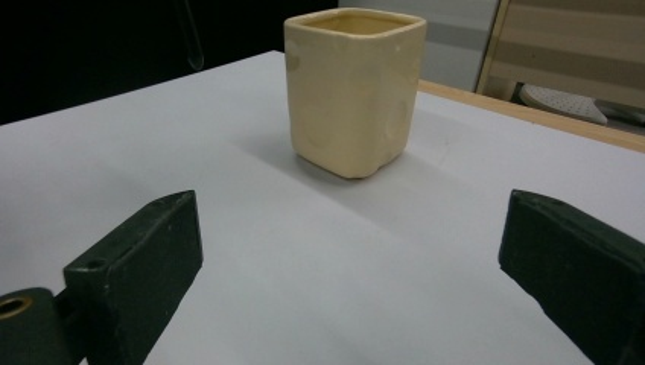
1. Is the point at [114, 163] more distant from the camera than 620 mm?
no
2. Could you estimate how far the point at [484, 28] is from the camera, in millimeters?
roughly 1235 mm
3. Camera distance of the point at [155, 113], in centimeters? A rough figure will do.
roughly 37 cm
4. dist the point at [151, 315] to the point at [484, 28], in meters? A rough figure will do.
roughly 1.47 m
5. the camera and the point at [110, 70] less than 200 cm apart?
yes
